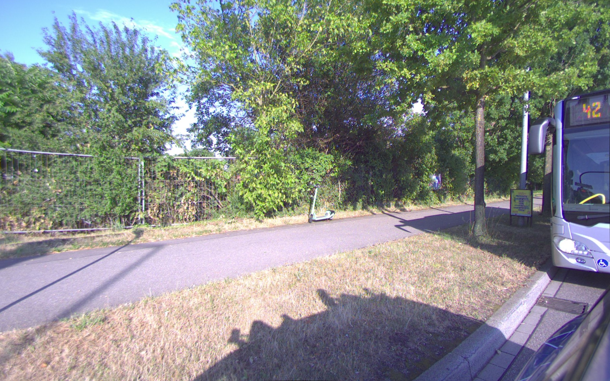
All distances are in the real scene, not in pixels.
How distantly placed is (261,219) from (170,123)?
396 cm

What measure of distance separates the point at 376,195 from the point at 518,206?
5089 millimetres

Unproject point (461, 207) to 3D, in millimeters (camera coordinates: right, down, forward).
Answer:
(8460, 1039, 16646)

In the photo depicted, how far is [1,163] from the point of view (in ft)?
28.6

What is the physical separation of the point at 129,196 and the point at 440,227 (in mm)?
8872

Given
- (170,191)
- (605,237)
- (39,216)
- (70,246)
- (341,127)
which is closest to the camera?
(605,237)

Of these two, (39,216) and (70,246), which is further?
(39,216)

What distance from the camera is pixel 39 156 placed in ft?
24.5

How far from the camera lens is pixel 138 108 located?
8335 mm

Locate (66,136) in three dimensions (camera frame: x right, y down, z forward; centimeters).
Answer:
(-599, -126, 808)

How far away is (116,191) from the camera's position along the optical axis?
773cm

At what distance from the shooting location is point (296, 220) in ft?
31.3

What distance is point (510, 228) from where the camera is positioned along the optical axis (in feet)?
32.1

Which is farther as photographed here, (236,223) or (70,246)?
(236,223)

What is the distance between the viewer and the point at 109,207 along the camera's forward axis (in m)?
7.95

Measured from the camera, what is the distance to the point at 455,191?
1955cm

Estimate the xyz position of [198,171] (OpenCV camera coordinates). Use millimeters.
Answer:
(-2945, -430, 9099)

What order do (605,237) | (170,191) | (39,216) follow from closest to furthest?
(605,237) → (39,216) → (170,191)

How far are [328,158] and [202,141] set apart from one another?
4903mm

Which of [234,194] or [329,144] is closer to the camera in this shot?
[234,194]

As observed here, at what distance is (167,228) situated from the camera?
7.27 meters

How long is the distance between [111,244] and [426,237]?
6.98 metres

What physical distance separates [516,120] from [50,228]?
1701cm
